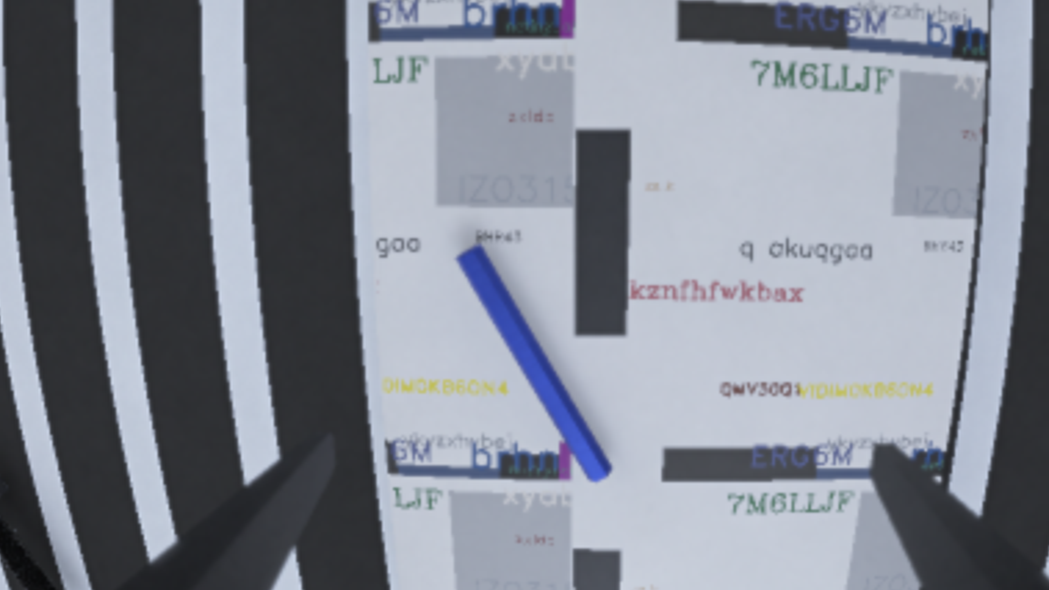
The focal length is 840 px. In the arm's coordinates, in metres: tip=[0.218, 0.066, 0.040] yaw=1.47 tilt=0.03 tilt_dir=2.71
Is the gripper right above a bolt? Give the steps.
Bolt: pixel (26, 569)
Spot straight below the gripper: (602, 328)
Offset right in the picture ≈ -0.183 m
Offset up in the picture ≈ -0.088 m
Picture right, in the arm's axes = (cos(yaw), sin(yaw)) = (cos(1.47), sin(1.47)) = (0.101, 0.995)
Picture up, in the arm's axes = (-sin(yaw), cos(yaw)) = (-0.995, 0.101)
Move = offset right * picture right + offset up * picture up = -0.183 * (0.101, 0.995) + (-0.088) * (-0.995, 0.101) = (0.069, -0.191) m
New position = tip + move = (0.218, 0.066) + (0.069, -0.191) = (0.287, -0.125) m
Length of the move = sqrt(0.069^2 + (-0.191)^2) = 0.203 m
Lined up (within 0.02 m)? 0.203 >= 0.02, so no
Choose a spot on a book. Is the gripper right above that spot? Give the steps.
Book: pixel (676, 289)
Spot straight below the gripper: (602, 328)
Offset right in the picture ≈ 0.016 m
Offset up in the picture ≈ 0.010 m
Picture right, in the arm's axes = (cos(yaw), sin(yaw)) = (cos(1.47), sin(1.47)) = (0.101, 0.995)
Picture up, in the arm's axes = (-sin(yaw), cos(yaw)) = (-0.995, 0.101)
Move = offset right * picture right + offset up * picture up = 0.016 * (0.101, 0.995) + 0.010 * (-0.995, 0.101) = (-0.008, 0.017) m
New position = tip + move = (0.218, 0.066) + (-0.008, 0.017) = (0.210, 0.083) m
Length of the move = sqrt((-0.008)^2 + 0.017^2) = 0.019 m
Lined up (within 0.02 m)? 0.019 < 0.02, so yes
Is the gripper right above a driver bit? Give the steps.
Driver bit: pixel (532, 361)
Spot straight below the gripper: (602, 328)
Offset right in the picture ≈ -0.015 m
Offset up in the picture ≈ -0.007 m
Picture right, in the arm's axes = (cos(yaw), sin(yaw)) = (cos(1.47), sin(1.47)) = (0.101, 0.995)
Picture up, in the arm's axes = (-sin(yaw), cos(yaw)) = (-0.995, 0.101)
Move = offset right * picture right + offset up * picture up = -0.015 * (0.101, 0.995) + (-0.007) * (-0.995, 0.101) = (0.005, -0.016) m
New position = tip + move = (0.218, 0.066) + (0.005, -0.016) = (0.223, 0.050) m
Length of the move = sqrt(0.005^2 + (-0.016)^2) = 0.017 m
Lined up (within 0.02 m)? 0.017 < 0.02, so yes
